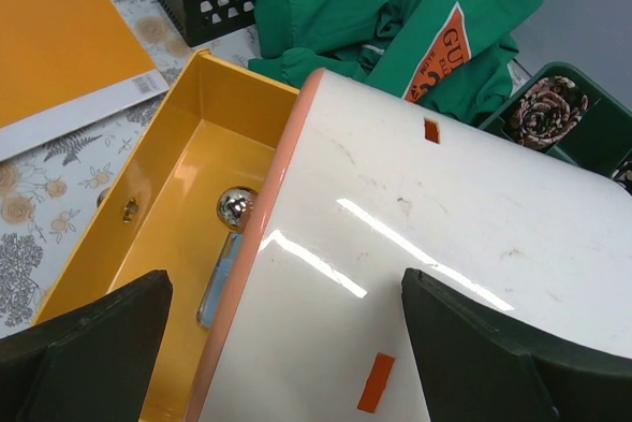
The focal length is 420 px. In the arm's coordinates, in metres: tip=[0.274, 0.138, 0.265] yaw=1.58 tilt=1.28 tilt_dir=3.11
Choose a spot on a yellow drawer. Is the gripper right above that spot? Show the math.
Yellow drawer: pixel (210, 137)
Where the gripper would land: (284, 281)
Error right in the image: about -0.043 m
Error up in the image: about 0.153 m
Image right, in the arm's axes = (cos(yaw), sin(yaw)) = (cos(1.58), sin(1.58)) = (-0.009, 1.000)
Image up, in the arm's axes = (-sin(yaw), cos(yaw)) = (-1.000, -0.009)
Move = error right * image right + error up * image up = -0.043 * (-0.009, 1.000) + 0.153 * (-1.000, -0.009) = (-0.153, -0.044) m
Target = tip + move = (0.274, 0.138) + (-0.153, -0.044) = (0.121, 0.094) m
Length of the move = sqrt((-0.153)^2 + (-0.044)^2) = 0.159 m
Lined up (within 0.02 m)? 0.159 >= 0.02, so no
